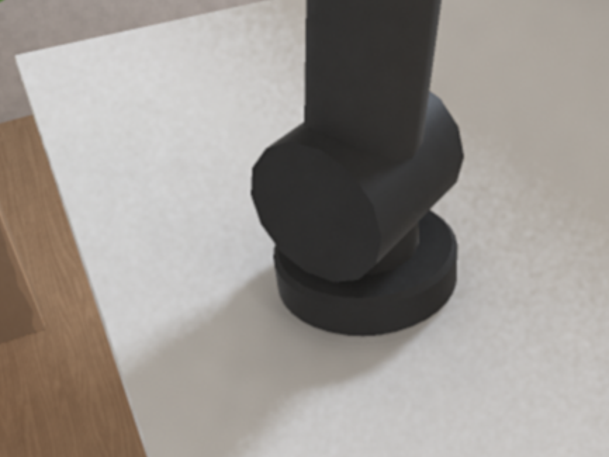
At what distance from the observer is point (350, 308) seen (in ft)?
1.679

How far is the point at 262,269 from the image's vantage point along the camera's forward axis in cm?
60.6

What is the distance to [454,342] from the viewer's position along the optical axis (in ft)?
1.690

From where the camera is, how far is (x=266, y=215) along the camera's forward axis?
52.4 centimetres

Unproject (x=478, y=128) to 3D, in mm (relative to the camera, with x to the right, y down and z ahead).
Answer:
(176, -101, 764)

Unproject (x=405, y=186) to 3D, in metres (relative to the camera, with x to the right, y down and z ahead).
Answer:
(0.065, -0.027, 0.483)

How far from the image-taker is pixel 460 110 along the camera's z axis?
0.801 metres

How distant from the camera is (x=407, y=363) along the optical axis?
1.652 ft

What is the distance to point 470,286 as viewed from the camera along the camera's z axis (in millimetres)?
562

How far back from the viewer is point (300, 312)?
540mm

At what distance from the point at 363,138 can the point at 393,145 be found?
0.020 metres

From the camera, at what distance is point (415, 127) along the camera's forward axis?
1.558ft

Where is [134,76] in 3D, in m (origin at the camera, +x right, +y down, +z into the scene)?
(-0.210, -0.188, 0.962)
